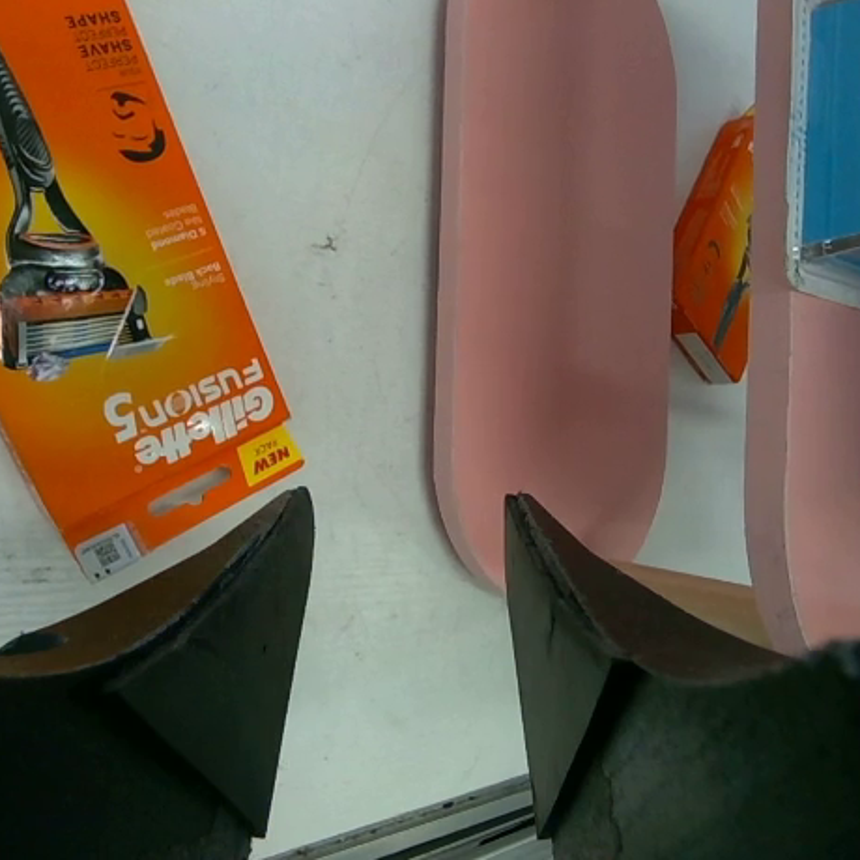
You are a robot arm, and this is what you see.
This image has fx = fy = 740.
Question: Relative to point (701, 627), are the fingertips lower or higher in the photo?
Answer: Higher.

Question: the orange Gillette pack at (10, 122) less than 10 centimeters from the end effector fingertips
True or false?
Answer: False.

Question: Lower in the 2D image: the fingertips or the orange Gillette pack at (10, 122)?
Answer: The fingertips.

